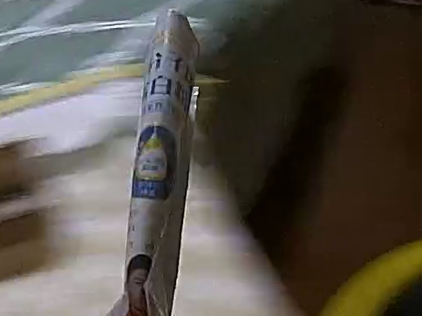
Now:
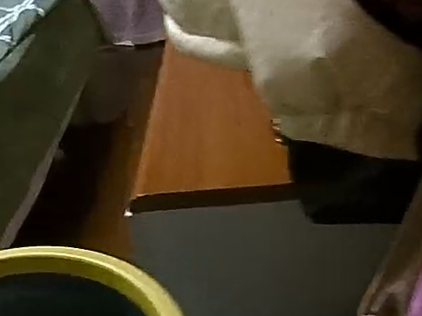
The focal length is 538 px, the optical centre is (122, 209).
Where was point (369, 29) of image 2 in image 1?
out of view
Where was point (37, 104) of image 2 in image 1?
[292, 38]
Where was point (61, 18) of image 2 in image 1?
out of view
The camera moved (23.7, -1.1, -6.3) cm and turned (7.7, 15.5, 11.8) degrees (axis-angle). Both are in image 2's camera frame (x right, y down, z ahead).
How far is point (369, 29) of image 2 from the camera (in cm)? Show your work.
Same point in image 1: out of view, so can't triangulate
Depth by eye ≈ 21.0 cm
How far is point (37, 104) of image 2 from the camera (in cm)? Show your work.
Same point in image 1: (292, 38)
Lens distortion: too large to triangulate
Depth by eye ≈ 152.0 cm
